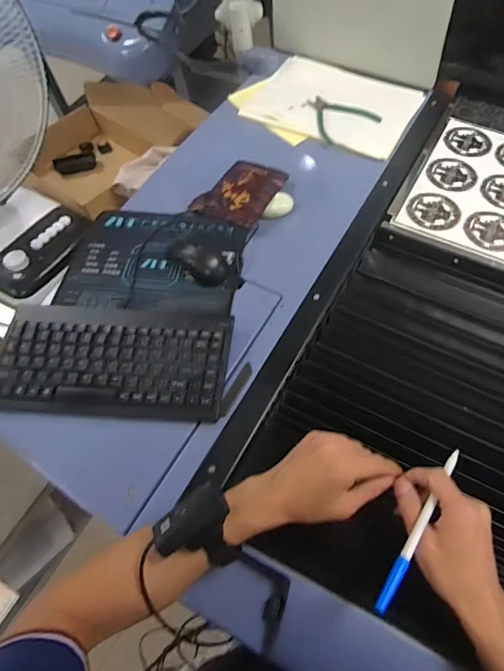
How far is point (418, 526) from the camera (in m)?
0.396
